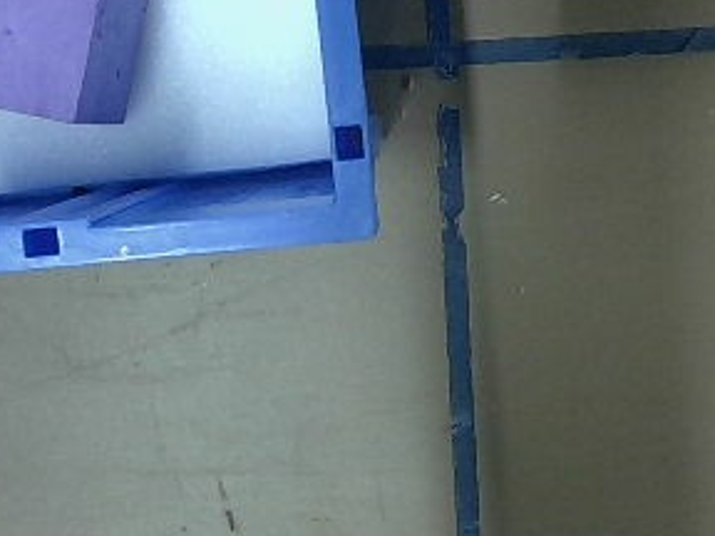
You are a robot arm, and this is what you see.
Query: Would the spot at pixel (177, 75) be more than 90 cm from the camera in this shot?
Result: no
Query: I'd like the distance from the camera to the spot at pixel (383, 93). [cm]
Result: 44.8 cm
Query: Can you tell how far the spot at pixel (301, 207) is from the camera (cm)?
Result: 35.1 cm
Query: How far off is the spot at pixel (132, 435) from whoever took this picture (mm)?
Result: 503 mm
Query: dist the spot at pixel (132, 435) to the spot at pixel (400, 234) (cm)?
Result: 14.5 cm
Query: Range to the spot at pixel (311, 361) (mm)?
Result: 493 mm
